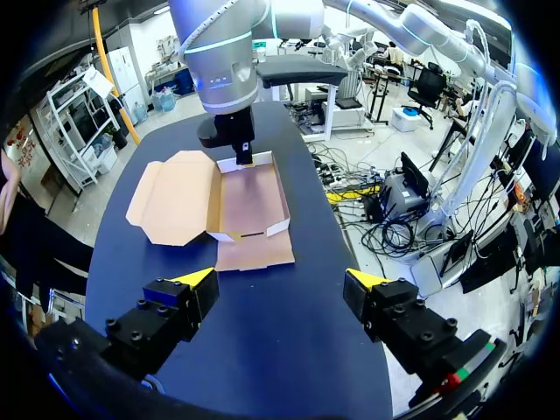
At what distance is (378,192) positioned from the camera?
124.0 cm

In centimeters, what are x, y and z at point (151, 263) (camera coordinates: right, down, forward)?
(-27.5, 12.4, 30.7)

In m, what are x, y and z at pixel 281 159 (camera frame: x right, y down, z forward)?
(-0.001, -0.117, 0.466)

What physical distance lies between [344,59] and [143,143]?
6.371 ft

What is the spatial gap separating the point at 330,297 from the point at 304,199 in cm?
20.3

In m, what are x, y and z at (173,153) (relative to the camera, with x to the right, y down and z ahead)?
(-0.364, -0.174, 0.530)

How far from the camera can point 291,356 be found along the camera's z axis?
0.211 meters

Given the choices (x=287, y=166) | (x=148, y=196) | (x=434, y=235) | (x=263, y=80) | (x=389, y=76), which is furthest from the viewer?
(x=389, y=76)

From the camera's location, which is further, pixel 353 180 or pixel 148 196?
pixel 353 180

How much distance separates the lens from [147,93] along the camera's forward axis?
9.604ft

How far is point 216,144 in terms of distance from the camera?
32.2 centimetres

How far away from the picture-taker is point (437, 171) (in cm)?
148.6

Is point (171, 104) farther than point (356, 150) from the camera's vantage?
Yes

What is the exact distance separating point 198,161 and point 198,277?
36.8cm

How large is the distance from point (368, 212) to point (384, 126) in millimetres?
1614

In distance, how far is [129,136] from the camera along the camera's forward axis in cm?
250.4

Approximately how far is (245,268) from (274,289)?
6.2cm

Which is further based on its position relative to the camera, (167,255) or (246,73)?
(167,255)

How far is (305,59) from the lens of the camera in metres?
1.496

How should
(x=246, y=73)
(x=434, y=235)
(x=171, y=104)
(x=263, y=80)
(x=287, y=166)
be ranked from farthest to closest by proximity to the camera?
(x=171, y=104) → (x=263, y=80) → (x=434, y=235) → (x=287, y=166) → (x=246, y=73)

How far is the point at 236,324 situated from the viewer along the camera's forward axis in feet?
0.805

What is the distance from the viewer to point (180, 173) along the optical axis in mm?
363

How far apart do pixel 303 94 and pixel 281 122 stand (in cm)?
201.7
